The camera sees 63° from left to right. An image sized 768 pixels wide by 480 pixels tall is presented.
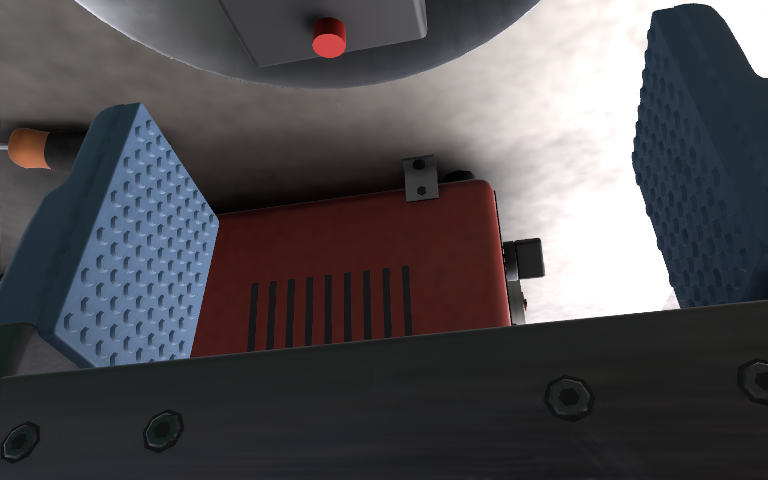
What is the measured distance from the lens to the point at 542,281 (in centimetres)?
68.5

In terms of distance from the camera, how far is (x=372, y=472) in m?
0.06

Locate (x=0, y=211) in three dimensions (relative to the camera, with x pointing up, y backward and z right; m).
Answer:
(0.023, -0.515, -0.315)

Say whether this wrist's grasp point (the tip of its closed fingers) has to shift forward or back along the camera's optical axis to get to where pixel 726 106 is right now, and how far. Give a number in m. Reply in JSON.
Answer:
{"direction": "back", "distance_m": 0.040}

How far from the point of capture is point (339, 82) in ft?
0.99

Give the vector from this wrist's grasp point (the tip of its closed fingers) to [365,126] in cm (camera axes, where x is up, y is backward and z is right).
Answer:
(5.6, -30.0, -1.6)

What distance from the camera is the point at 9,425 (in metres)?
0.07

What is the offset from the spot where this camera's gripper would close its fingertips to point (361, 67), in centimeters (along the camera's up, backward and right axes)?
(6.1, -17.3, -1.4)

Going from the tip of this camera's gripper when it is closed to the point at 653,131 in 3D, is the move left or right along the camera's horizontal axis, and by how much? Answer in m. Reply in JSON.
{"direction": "right", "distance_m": 0.047}

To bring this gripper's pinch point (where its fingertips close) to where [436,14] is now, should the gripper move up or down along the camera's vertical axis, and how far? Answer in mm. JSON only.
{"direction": "up", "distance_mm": 84}

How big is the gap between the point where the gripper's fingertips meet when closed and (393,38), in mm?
120

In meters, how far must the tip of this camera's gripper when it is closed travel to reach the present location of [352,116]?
0.30

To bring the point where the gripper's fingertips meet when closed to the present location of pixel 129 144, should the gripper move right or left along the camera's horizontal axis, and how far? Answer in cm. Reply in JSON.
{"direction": "left", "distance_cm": 5.0}

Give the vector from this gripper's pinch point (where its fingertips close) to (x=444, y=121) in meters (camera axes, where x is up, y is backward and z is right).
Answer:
(0.059, -0.297, 0.038)

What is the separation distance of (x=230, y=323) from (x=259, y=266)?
0.05 metres

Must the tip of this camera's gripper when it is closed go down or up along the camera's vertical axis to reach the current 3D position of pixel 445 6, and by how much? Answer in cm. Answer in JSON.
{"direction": "up", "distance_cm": 8.7}

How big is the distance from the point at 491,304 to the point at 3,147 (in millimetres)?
339

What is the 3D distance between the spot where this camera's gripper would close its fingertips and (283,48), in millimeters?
128

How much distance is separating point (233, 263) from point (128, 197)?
0.36 metres

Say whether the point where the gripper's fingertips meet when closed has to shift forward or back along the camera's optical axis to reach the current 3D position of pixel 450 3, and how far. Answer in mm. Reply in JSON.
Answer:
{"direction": "forward", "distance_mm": 162}
